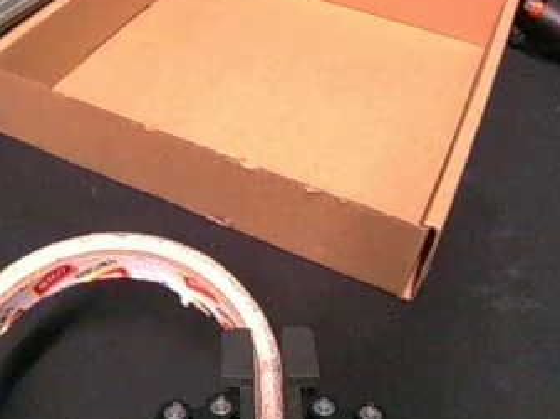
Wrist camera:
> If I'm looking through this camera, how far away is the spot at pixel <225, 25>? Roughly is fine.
Roughly 0.37 m.
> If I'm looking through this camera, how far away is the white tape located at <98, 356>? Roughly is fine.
Roughly 0.22 m.
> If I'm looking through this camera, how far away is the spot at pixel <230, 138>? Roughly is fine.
Roughly 0.30 m.
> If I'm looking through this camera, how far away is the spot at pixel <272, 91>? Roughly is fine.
Roughly 0.33 m.
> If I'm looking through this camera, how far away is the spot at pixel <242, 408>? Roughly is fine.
Roughly 0.16 m.
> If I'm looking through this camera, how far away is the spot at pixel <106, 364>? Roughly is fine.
Roughly 0.22 m.
